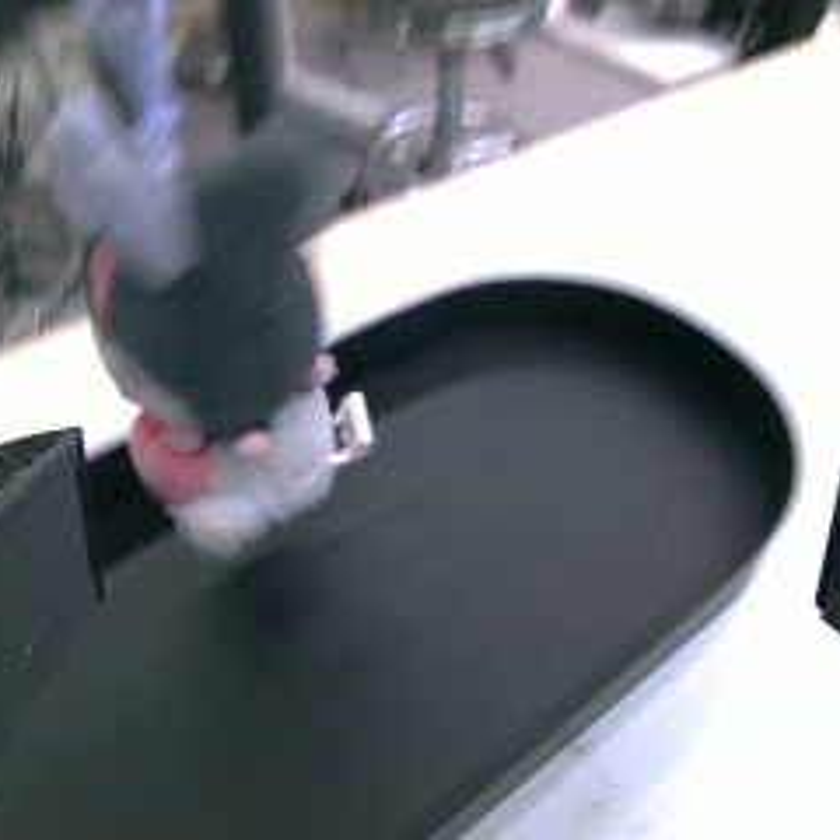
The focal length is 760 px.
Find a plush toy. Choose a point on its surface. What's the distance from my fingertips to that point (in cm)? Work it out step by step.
Where the fingertips would meet: pixel (446, 470), depth ≈ 11.4 cm
Plush toy: pixel (204, 309), depth ≈ 16.1 cm
Ahead = object depth − fingertip depth = 16.1 − 11.4 = 4.7 cm
Right of the fingertips ≈ -4.7 cm
Down from the fingertips ≈ -3.1 cm
Total distance = √(ahead² + right² + down²) = √(4.7² + (-4.7)² + (-3.1)²) = 7.3 cm
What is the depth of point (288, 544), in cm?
25.9
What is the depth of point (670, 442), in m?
0.287
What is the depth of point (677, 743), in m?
0.212
